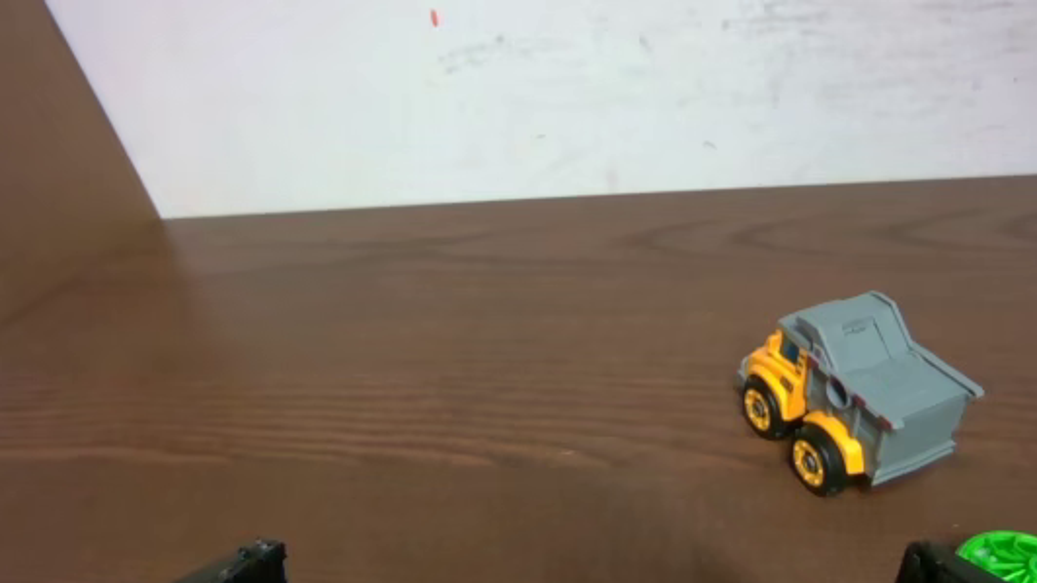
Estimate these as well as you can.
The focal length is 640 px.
Prompt: Which word wrongly describes where the truck is relative to the green disc, left or right?
Response: right

Prompt: If a level laser beam moves upward across the image from its bottom, which of the truck or the green disc does it cross first?
Response: the green disc

Prompt: If the truck drifted to the right in the image and the green disc didn't move, would the two get closer horizontally?
Response: yes

